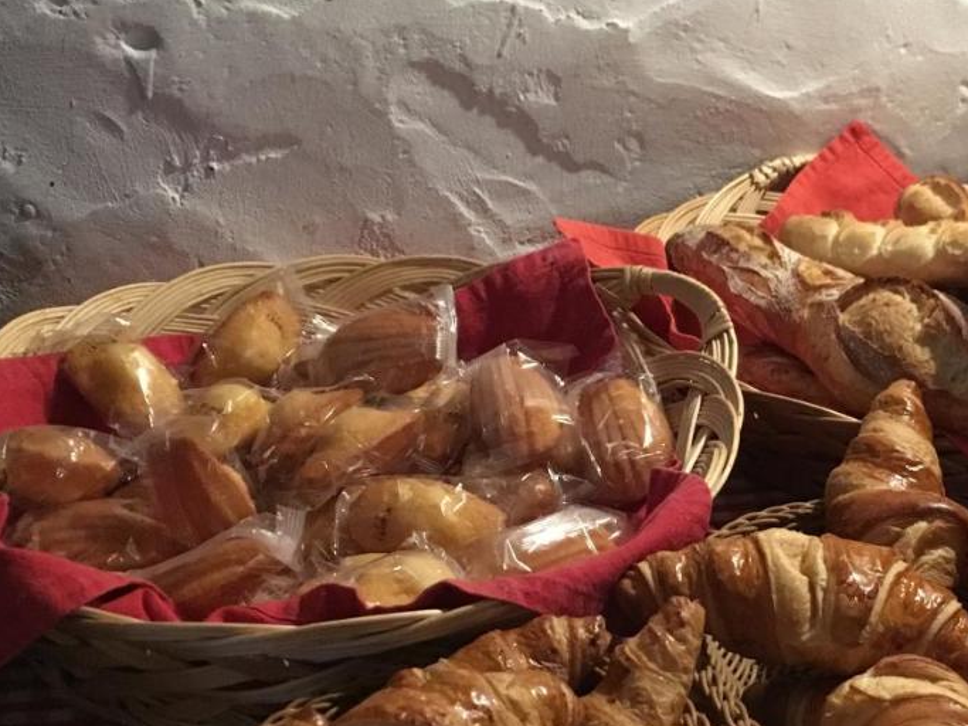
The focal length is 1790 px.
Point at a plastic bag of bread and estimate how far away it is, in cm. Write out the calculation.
Position in the image: (414, 516)
Edges: (335, 514), (503, 521)
Size in the image = sqrt((503 - 335)^2 + (521 - 514)^2) = 168 px
True size ≈ 7.4 cm
Distance = focal length * true size / size in the image = 1790 * 7.4 / 168 = 78.8 cm
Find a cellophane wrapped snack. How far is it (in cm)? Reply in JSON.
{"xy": [44, 464], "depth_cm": 78.2}
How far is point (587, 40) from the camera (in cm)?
101.3
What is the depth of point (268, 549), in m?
0.761
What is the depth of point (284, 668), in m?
0.700
